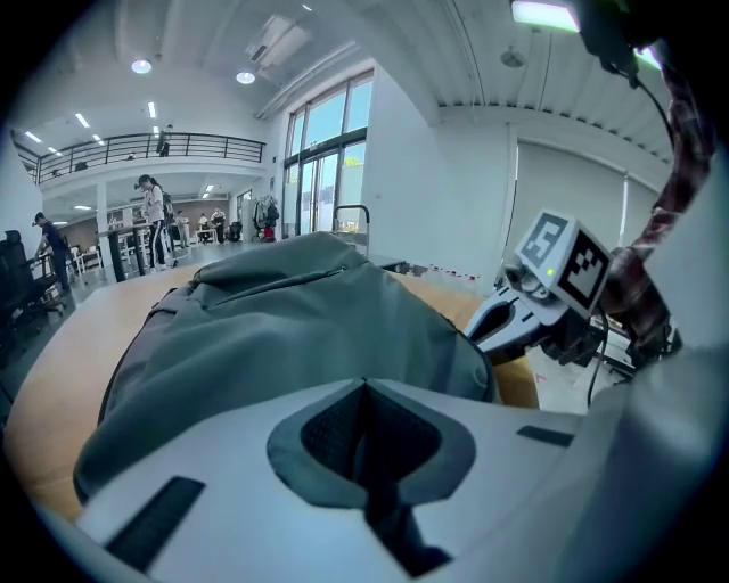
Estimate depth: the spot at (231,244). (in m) 5.05 m
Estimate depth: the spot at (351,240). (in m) 2.01 m
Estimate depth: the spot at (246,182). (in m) 5.25 m
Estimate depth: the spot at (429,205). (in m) 2.36 m
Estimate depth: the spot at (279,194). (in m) 4.79 m
